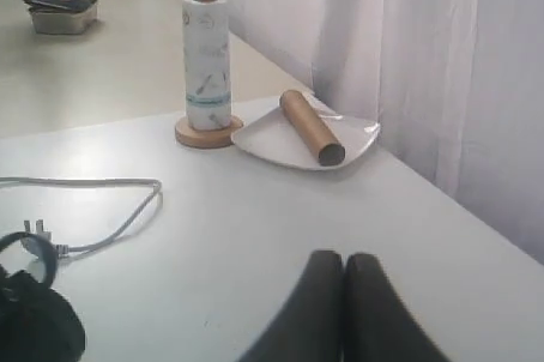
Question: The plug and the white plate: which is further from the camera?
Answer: the white plate

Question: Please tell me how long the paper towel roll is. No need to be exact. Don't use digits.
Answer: twenty-three centimetres

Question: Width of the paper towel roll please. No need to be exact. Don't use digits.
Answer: seven centimetres

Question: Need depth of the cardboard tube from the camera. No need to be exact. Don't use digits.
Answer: one hundred six centimetres

